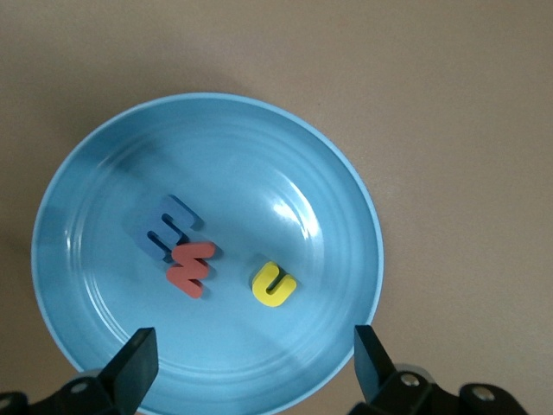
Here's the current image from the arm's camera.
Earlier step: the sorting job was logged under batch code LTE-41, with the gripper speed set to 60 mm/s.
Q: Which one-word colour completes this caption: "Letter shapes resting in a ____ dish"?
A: Blue
Q: the depth at pixel (334, 28)?
A: Roughly 19.4 centimeters
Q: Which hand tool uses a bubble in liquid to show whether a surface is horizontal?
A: A spirit level
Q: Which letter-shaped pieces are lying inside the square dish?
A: The dish holding the letter-shaped pieces is round, not square.
Q: Find which of pixel (263, 36) and pixel (411, 335) lies farther from the camera.
A: Pixel (411, 335)
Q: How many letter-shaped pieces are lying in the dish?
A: Three letter-shaped pieces
Q: What is the depth value of the blue plate seen at (346, 185)?
A: Roughly 19.2 centimeters
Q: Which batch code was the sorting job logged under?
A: The sorting job was logged under batch code LTE-41.
